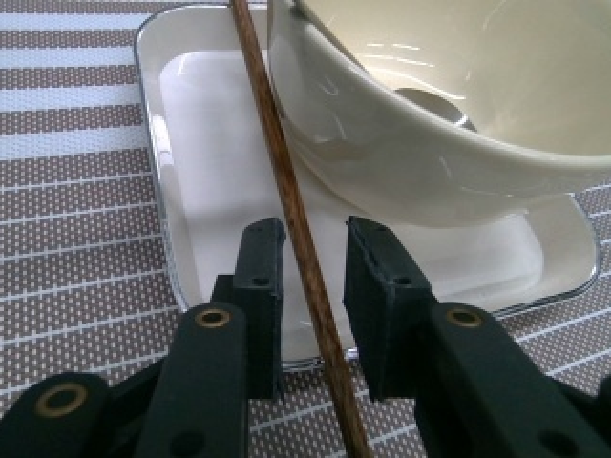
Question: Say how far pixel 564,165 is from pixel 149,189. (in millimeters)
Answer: 118

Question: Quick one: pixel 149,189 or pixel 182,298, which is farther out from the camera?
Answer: pixel 149,189

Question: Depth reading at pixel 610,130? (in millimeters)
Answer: 130

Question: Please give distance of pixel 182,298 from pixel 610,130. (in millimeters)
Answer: 135

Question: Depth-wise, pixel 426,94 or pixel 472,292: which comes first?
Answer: pixel 472,292

